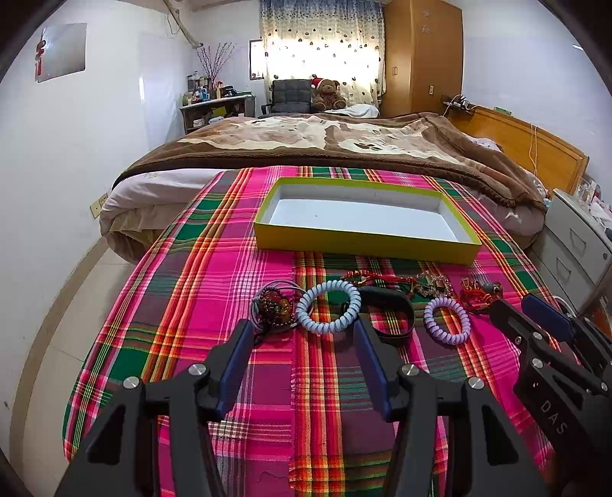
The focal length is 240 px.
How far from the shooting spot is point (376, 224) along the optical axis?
30.9 centimetres

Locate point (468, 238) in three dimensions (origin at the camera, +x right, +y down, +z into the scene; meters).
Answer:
(0.223, -0.034, 0.257)

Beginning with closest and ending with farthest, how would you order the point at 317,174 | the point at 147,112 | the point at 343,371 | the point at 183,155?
the point at 343,371
the point at 317,174
the point at 183,155
the point at 147,112

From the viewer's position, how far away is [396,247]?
0.804ft

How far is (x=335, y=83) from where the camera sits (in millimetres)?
1998

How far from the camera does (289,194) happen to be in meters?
0.370

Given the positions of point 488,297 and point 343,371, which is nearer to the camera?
point 343,371

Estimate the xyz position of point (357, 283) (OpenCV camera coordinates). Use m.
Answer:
(0.053, 0.020, 0.222)

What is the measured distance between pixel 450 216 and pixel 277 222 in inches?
10.39

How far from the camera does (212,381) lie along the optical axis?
0.069 meters

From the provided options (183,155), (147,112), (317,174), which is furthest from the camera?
(147,112)

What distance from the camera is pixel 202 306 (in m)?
0.205

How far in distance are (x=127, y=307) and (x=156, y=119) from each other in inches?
83.38

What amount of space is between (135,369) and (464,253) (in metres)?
0.364

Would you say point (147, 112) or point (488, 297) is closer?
point (488, 297)

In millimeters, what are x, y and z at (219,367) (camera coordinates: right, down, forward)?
(-30, 38, 76)

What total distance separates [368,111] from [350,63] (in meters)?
0.675

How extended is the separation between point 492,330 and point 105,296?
51.67 inches

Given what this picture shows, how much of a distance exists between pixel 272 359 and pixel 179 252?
0.602ft

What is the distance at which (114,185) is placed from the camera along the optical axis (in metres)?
0.602

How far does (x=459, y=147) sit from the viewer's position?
39.83 inches

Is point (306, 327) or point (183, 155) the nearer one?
point (306, 327)

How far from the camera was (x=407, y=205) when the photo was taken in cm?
35.5
